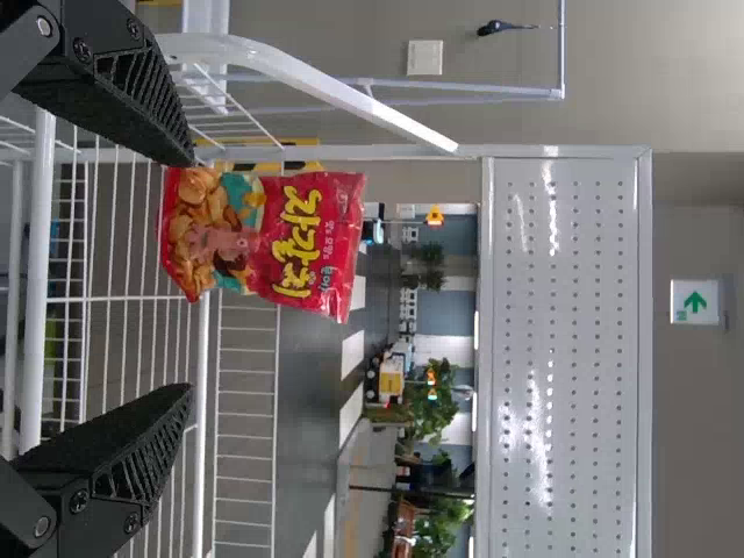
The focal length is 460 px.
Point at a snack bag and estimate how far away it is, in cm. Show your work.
Location: (274, 238)
Endpoints: (160, 228), (357, 249)
Size in the image = √((357 − 160)² + (249 − 228)²) = 198 px
Real size ≈ 21.6 cm
Distance from the camera = focal length × real size / size in the image = 460 × 21.6 / 198 = 50.2 cm
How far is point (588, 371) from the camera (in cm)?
52.0
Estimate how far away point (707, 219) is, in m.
2.215
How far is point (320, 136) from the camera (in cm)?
163.0
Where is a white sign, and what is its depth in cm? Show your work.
Location: (695, 299)
Endpoints: (695, 280), (695, 323)
Size in the image = 323 − 280 = 43 px
Real size ≈ 21.9 cm
Distance from the camera = focal length × real size / size in the image = 460 × 21.9 / 43 = 234.3 cm
